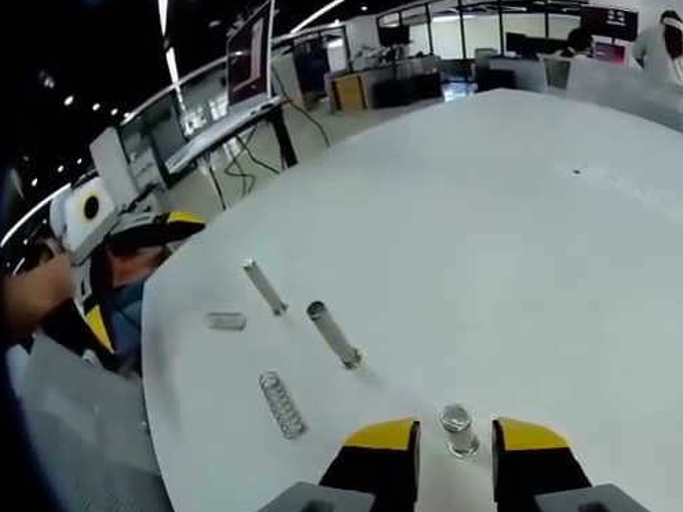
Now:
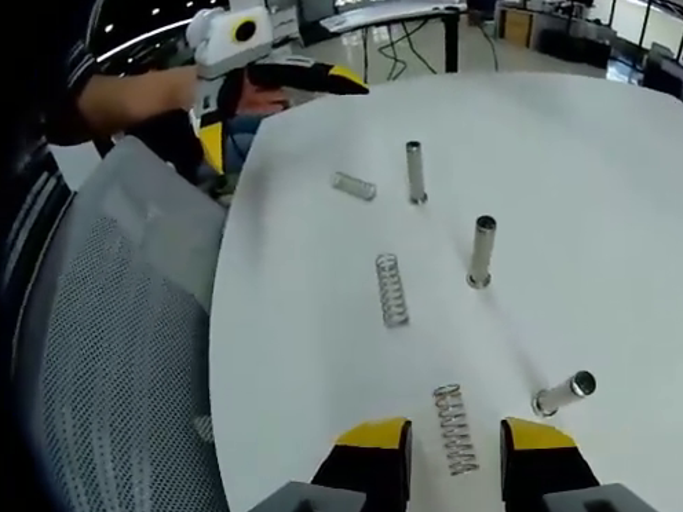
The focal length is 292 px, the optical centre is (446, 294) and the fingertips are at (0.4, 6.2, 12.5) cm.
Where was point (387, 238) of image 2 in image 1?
[265, 357]
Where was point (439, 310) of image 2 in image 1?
[328, 405]
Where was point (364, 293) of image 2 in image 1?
[262, 418]
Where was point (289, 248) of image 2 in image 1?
[196, 401]
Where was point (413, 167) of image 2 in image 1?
[261, 283]
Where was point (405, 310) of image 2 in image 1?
[299, 418]
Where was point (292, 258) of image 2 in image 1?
[201, 409]
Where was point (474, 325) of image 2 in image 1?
[362, 405]
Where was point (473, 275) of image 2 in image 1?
[345, 359]
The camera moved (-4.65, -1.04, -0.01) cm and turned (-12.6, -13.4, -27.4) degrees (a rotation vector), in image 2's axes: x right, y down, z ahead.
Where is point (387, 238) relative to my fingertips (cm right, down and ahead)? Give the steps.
In image 1: (265, 357)
Lens distortion: too large to triangulate
Depth by eye ≈ 22.3 cm
Right of the camera ≈ -4.6 cm
Down from the camera ≈ -4.4 cm
From the fingertips = (right, down, depth) - fingertips = (-4.6, -4.4, 22.3) - (0.4, 6.2, 12.5) = (-5.0, -10.6, 9.8) cm
Between the fingers? no
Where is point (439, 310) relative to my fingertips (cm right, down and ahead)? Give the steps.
In image 1: (328, 405)
Lens distortion: too large to triangulate
Depth by eye ≈ 19.0 cm
Right of the camera = (x - centre x) · depth / focal length = (439 - 446) · 19.0 / 292 = -0.5 cm
Down from the camera = (y - centre y) · depth / focal length = (310 - 294) · 19.0 / 292 = 1.0 cm
From the fingertips = (right, down, depth) - fingertips = (-0.5, 1.0, 19.0) - (0.4, 6.2, 12.5) = (-0.9, -5.2, 6.5) cm
Between the fingers? no
